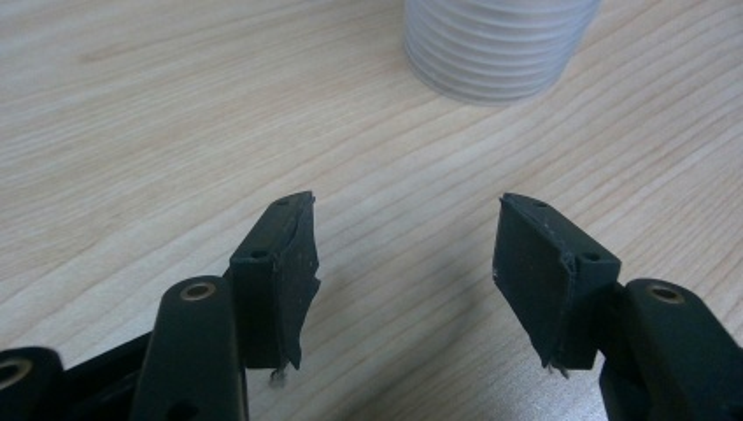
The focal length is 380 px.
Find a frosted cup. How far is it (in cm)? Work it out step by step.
Pixel: (488, 48)
Edges: (407, 52), (572, 52)
Span in the image = 572 − 407 = 165 px
True span ≈ 6.4 cm
Distance = focal length × true span / span in the image = 380 × 6.4 / 165 = 14.7 cm
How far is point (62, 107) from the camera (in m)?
0.15
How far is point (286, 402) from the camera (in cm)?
10.0
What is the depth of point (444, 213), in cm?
12.8
